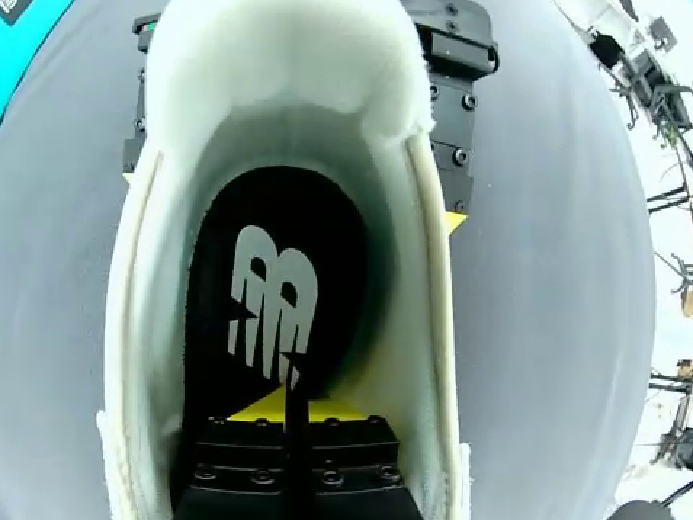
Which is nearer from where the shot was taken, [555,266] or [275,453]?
[275,453]

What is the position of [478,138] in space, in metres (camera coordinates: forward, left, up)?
(0.175, -0.088, 0.078)

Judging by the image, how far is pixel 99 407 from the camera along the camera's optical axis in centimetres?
10.8

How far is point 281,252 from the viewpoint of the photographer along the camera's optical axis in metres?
0.097

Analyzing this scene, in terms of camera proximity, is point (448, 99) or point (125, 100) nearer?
point (448, 99)

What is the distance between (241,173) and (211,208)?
0.015m

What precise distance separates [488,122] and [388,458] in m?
0.203

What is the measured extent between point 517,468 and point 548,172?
0.211 metres

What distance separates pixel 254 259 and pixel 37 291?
14.6 centimetres

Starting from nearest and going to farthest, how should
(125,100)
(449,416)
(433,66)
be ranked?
1. (449,416)
2. (433,66)
3. (125,100)

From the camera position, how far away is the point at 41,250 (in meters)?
0.111

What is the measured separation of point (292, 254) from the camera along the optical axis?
98mm

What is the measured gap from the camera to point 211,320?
0.302ft

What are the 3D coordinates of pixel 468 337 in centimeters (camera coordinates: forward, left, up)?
(15.4, -6.7, -4.1)

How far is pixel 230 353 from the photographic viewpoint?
0.097m

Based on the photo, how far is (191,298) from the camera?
0.288ft

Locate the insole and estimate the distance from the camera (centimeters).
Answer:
(273,281), 9.8 centimeters

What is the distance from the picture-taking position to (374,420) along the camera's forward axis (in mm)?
82
